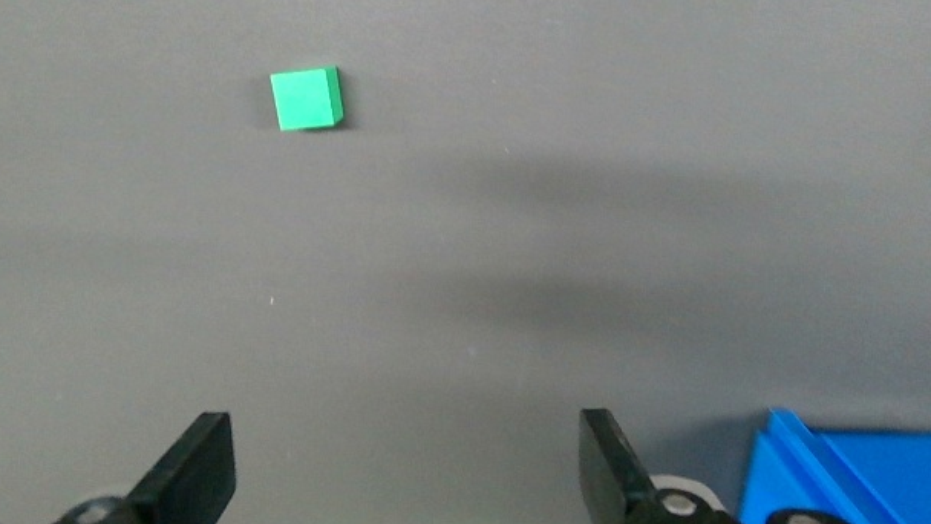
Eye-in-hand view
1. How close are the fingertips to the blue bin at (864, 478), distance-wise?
41.1 centimetres in a straight line.
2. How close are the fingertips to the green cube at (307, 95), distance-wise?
26.5 centimetres in a straight line.
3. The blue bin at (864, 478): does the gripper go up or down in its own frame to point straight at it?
It's down in the gripper's frame.
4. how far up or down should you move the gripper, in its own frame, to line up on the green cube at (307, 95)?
Move 12.5 centimetres up.
